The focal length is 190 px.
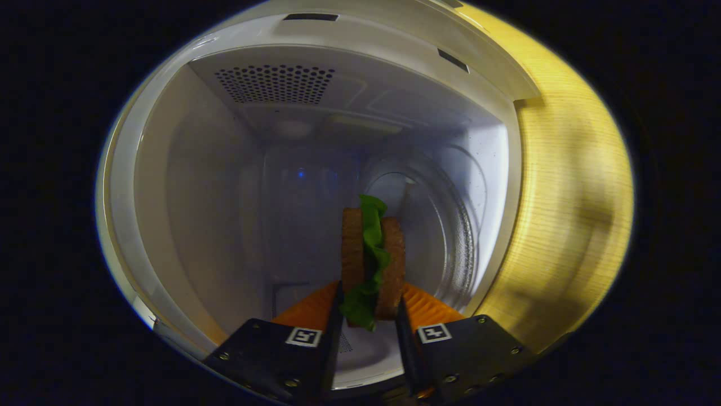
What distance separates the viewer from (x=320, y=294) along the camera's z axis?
100 mm

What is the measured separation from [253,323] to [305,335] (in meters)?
0.03

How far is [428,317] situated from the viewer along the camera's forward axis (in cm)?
7.0

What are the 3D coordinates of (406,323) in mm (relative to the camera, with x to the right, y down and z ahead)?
(22, 65, 68)

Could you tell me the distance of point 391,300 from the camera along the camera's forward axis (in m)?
0.09

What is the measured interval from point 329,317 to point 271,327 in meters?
0.03

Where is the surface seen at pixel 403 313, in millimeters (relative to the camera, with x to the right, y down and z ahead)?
(23, 66, 81)

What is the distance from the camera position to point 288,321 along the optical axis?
0.07 meters

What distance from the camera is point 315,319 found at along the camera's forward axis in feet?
0.23

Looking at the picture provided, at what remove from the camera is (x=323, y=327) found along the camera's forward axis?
0.205 feet

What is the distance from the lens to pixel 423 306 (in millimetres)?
83

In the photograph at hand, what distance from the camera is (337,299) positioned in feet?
0.32
